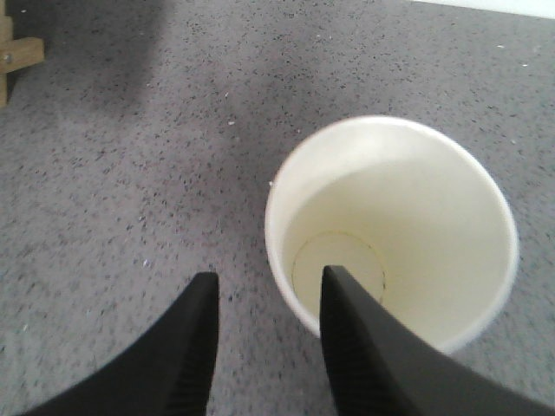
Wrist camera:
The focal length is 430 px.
Prompt: in the picture how much farther away the surface at (232, 99) is than the surface at (305, 196)
A) 119 mm
B) 54 mm
Response: A

Prompt: How far is the surface at (421, 148) from me, looking through this camera?
A) 42 mm
B) 175 mm
C) 85 mm
Response: B

Prompt: Report the point-to-point distance between the surface at (179, 274) and the surface at (421, 148).
A) 173 mm
B) 770 mm
C) 365 mm
D) 1623 mm
Response: A

Prompt: Please tell me whether the surface at (244, 322) or the surface at (431, 182) is farther from the camera.
A) the surface at (431, 182)
B) the surface at (244, 322)
Response: B

